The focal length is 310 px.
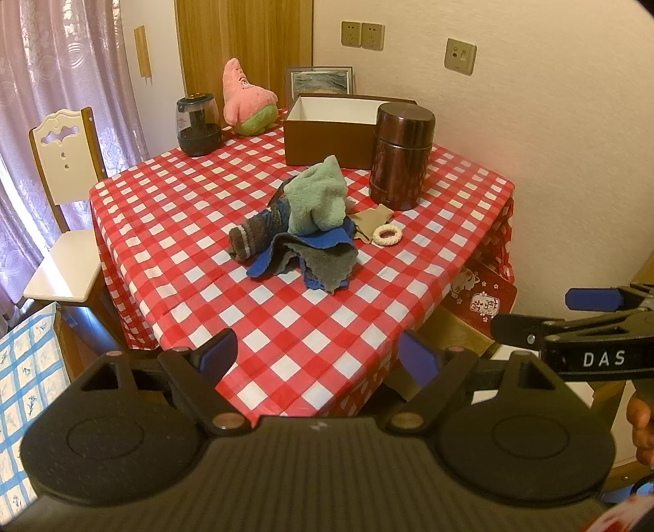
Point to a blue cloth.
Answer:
(327, 239)

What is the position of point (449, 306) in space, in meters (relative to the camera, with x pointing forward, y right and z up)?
(0.712, 0.332, -0.117)

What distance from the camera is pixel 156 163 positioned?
29.06 inches

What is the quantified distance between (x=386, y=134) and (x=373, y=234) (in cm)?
17.9

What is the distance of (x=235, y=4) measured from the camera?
25.11 inches

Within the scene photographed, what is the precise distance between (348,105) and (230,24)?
0.443 m

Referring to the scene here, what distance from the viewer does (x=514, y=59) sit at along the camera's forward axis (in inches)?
20.16

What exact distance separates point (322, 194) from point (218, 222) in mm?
226

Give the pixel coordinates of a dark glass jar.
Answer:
(198, 125)

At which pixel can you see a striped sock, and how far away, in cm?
(253, 237), 45.3 cm

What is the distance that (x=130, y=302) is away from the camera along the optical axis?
34.18 inches

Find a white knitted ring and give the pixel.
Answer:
(386, 235)

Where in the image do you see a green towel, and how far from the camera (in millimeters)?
(316, 196), 434 millimeters

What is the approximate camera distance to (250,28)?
0.726 metres

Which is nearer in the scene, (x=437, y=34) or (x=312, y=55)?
(x=437, y=34)

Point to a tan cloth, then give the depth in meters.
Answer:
(370, 219), 0.543 meters

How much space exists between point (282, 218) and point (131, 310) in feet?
2.447

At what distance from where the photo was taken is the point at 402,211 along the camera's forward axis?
58.6 centimetres

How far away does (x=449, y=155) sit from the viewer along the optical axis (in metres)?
0.773

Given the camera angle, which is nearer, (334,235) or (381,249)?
(334,235)

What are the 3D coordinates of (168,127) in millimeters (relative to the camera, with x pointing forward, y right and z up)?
(992, -573, 506)

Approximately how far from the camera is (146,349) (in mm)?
1009

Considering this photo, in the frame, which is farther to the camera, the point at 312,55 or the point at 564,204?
the point at 312,55
